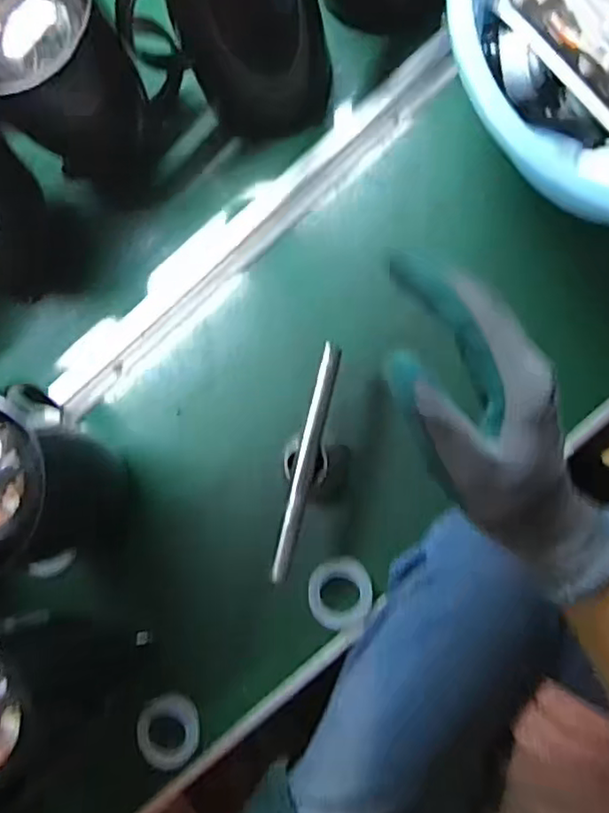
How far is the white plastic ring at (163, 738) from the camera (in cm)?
57.4
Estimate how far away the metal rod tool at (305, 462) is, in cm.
52.5
